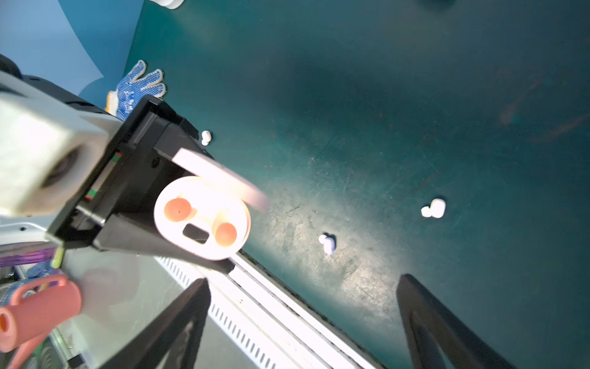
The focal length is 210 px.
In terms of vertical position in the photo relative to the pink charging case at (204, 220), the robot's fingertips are further down.
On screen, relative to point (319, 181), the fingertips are lower.
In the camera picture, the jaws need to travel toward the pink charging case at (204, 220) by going up.
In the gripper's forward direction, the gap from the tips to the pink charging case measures 3.2 cm.
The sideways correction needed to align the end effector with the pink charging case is 5.1 cm to the left.
